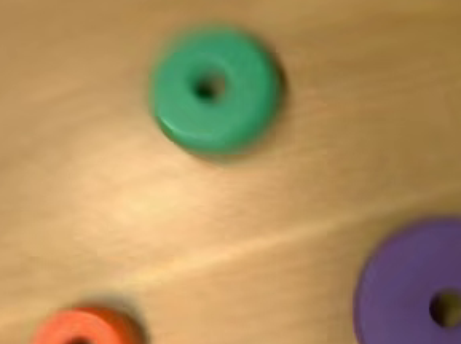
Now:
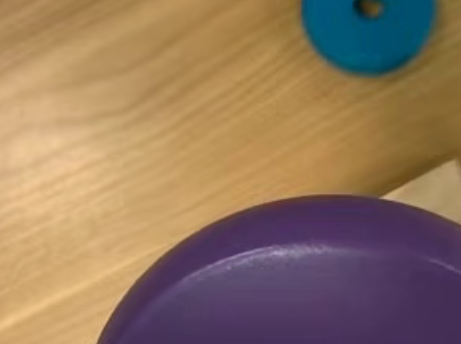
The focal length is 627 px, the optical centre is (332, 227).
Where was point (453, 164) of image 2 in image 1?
out of view
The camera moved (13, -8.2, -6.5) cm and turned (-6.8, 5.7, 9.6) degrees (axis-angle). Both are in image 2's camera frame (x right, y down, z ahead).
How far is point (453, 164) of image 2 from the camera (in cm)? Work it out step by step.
Same point in image 1: out of view, so can't triangulate
Depth by eye ≈ 30.5 cm
